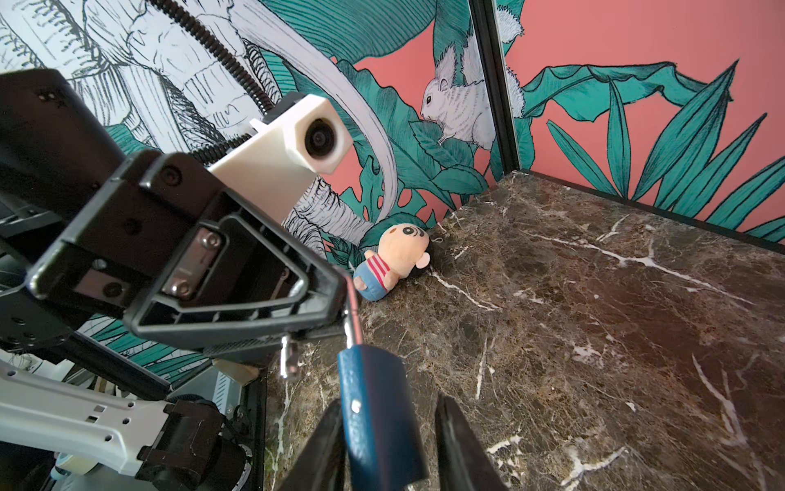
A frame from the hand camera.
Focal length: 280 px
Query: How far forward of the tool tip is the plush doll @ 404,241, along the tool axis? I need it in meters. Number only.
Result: 0.412
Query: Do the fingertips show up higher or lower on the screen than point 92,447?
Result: higher
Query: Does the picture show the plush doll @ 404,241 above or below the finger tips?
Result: above
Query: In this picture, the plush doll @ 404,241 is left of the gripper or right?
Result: right
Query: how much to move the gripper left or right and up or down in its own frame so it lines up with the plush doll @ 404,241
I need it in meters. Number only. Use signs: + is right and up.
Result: 0.035, -0.125
